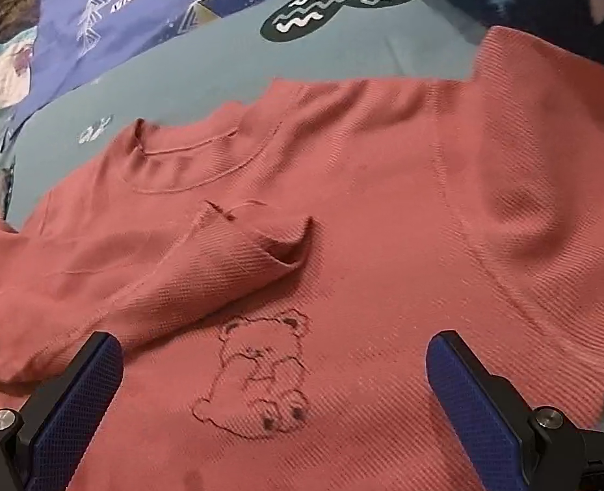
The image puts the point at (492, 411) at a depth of 0.076 m.
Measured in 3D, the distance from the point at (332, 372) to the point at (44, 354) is 0.168 m.
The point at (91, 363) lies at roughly 0.091 m from the camera.
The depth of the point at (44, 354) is 0.193 m.
